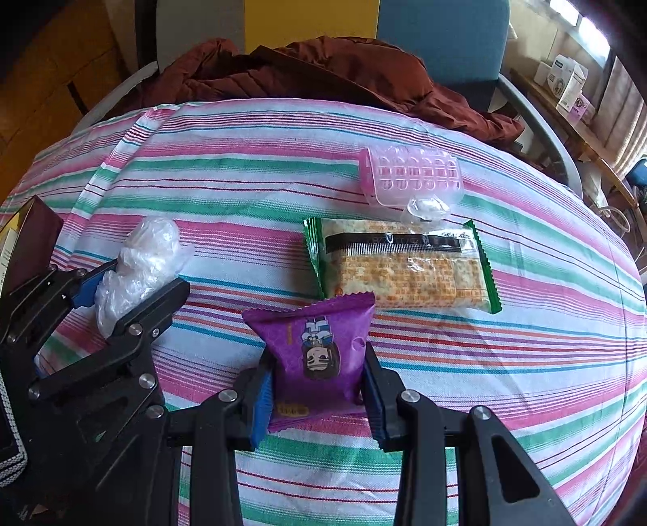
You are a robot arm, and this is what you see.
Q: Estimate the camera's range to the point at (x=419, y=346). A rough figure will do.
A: Roughly 13 centimetres from the viewpoint.
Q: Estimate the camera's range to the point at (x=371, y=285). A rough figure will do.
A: Roughly 12 centimetres from the viewpoint.
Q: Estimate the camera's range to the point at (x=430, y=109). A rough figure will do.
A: Roughly 22 centimetres from the viewpoint.
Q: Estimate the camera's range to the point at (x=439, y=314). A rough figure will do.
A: Roughly 13 centimetres from the viewpoint.
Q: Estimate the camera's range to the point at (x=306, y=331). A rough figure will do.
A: Roughly 10 centimetres from the viewpoint.
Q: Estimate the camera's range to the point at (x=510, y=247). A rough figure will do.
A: Roughly 15 centimetres from the viewpoint.
